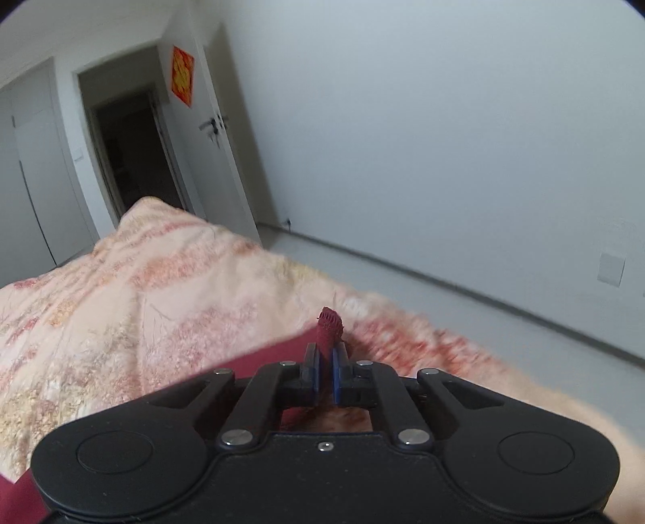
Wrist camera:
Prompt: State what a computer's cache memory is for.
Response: Fast access to frequently used data

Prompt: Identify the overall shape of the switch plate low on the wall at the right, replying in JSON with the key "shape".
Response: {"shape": "rectangular"}

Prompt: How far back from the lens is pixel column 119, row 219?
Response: approximately 2.15 m

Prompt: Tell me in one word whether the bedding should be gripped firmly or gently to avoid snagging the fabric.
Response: Gently

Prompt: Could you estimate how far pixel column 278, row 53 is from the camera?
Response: approximately 1.41 m

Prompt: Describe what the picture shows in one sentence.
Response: A black gripper points at a bed with floral-patterned bedding and dark red fabric, in a white-walled room with a doorway in the background.

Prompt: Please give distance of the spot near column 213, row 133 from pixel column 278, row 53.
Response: approximately 0.69 m

